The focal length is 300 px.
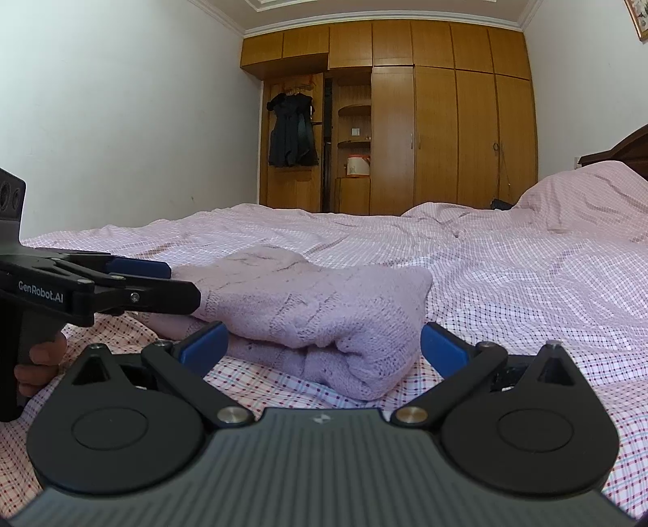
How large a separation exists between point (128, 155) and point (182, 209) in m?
0.803

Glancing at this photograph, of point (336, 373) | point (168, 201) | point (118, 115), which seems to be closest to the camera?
point (336, 373)

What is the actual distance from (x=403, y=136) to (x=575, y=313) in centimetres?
283.7

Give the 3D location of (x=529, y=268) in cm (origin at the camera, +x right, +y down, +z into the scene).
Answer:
(36.9, -0.6, 47.4)

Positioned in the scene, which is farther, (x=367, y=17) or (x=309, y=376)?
(x=367, y=17)

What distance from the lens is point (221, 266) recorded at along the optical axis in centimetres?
27.5

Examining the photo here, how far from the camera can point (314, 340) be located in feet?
0.592

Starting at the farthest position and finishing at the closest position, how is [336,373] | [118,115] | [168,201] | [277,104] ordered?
[277,104] > [168,201] > [118,115] > [336,373]

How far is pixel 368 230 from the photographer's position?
953 millimetres

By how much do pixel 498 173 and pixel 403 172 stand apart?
959 mm

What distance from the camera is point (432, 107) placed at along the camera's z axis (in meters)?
2.559

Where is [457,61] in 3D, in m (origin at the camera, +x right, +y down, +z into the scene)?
(1.305, -2.156, 2.355)

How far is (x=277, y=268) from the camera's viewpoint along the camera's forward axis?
29.2cm

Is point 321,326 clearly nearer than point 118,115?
Yes

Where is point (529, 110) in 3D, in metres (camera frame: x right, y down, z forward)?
(2.005, -1.616, 2.236)

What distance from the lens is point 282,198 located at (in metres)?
3.778

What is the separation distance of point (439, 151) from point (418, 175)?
0.326 metres

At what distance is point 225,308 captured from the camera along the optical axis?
0.202 metres

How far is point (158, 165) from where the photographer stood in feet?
7.431

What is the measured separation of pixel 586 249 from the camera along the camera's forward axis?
452mm

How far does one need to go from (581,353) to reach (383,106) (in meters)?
3.084

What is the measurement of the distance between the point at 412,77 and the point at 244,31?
91.55 inches

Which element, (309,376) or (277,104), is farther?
(277,104)
